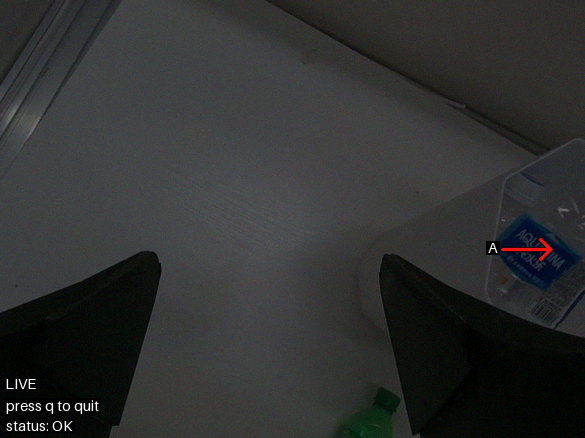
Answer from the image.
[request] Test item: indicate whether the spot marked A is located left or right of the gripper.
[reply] Right.
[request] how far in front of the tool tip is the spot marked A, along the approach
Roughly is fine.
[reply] About 10 cm.
